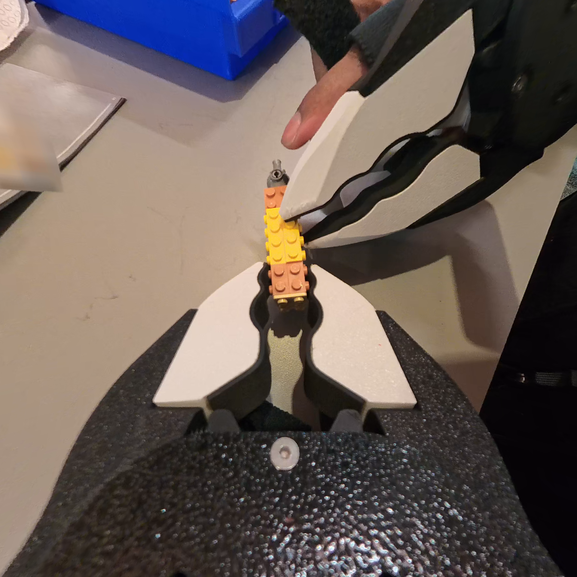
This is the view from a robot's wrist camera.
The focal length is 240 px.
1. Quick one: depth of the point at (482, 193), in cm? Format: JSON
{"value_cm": 12.7}
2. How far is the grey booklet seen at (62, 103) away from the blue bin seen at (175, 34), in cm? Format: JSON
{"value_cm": 11.9}
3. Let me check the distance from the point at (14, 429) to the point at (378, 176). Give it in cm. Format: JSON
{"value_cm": 27.4}
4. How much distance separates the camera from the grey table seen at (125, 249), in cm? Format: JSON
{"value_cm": 17.1}
